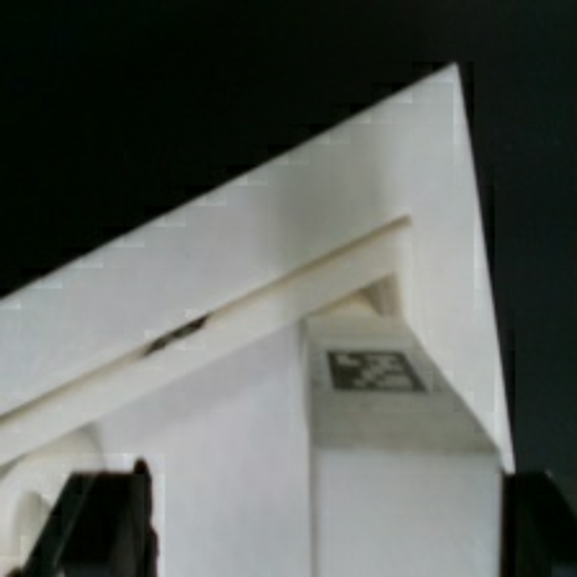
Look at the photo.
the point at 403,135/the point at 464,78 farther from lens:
point at 464,78
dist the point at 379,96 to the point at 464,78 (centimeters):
3.0
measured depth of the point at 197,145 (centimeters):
15.0
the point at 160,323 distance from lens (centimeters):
13.0
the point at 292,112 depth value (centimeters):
14.8
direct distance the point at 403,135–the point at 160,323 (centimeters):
8.2
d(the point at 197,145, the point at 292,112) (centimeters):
3.6
